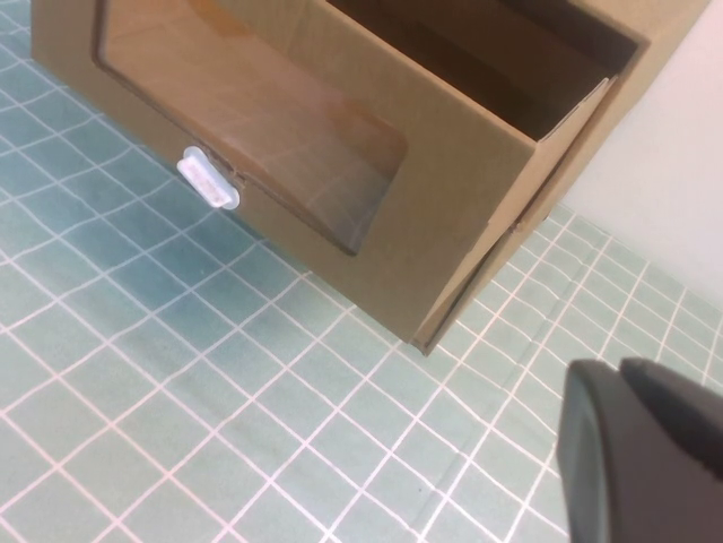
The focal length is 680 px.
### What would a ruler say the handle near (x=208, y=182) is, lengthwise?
That's around 3.8 centimetres.

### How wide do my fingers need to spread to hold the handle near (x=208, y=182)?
1.6 centimetres, roughly.

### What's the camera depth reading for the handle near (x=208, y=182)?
That's 34.9 centimetres.

